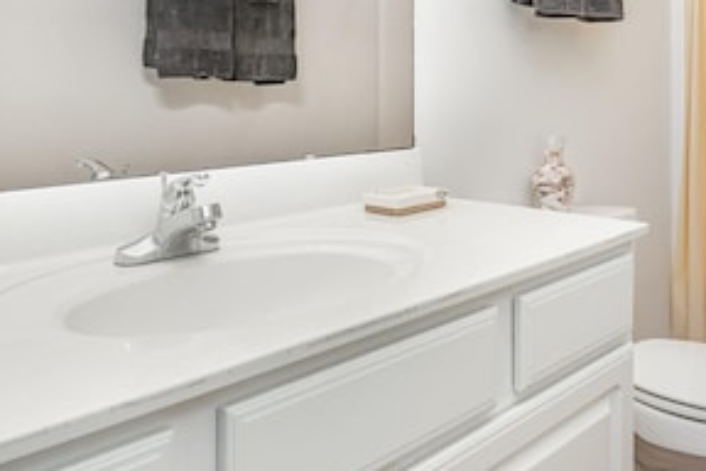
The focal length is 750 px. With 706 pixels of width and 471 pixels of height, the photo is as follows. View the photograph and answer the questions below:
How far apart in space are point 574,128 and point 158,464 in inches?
60.8

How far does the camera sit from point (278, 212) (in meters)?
1.37

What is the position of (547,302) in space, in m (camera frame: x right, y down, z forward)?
(0.29, 0.10, 1.09)

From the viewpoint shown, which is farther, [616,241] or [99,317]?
[616,241]

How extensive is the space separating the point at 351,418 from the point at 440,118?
911 millimetres

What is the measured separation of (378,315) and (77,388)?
0.96ft

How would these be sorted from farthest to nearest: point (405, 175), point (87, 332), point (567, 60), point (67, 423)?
point (567, 60) → point (405, 175) → point (87, 332) → point (67, 423)

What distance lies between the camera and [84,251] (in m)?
1.16

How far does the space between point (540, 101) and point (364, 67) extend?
58 cm

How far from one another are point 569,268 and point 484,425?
0.27 metres

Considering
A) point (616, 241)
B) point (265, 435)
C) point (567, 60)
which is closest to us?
point (265, 435)

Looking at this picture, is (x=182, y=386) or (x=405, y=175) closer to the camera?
(x=182, y=386)

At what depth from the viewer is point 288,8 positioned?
54.0 inches

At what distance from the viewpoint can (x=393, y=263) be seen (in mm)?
1115

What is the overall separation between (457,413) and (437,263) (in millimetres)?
194

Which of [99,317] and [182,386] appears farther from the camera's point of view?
[99,317]

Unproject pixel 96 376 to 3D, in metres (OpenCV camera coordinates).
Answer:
(-0.20, 0.11, 0.69)

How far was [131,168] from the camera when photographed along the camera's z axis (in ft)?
3.97

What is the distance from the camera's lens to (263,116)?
1357 millimetres

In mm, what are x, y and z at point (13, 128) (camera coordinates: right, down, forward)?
(-449, -152, 1102)

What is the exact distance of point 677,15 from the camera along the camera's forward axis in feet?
7.51

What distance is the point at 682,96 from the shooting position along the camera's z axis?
2.33m

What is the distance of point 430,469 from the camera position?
95cm
